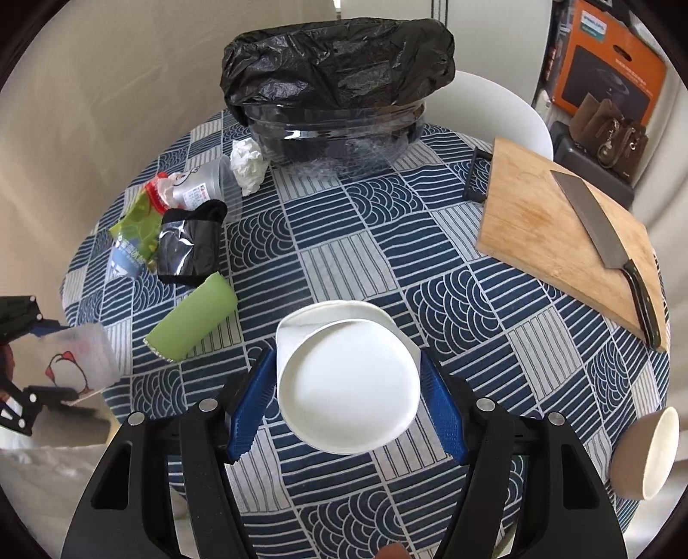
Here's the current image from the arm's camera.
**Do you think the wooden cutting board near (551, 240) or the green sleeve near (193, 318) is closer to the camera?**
The green sleeve is nearer the lens.

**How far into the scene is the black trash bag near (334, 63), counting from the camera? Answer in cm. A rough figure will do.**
It's roughly 16 centimetres from the lens.

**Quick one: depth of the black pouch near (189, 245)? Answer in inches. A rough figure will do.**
Looks like 8 inches.

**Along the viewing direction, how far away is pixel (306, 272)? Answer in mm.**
I'd estimate 247 millimetres.

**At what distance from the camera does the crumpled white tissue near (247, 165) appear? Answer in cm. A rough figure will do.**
Close to 26 centimetres.

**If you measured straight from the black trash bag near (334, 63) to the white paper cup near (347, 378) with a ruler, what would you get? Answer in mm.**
223 millimetres

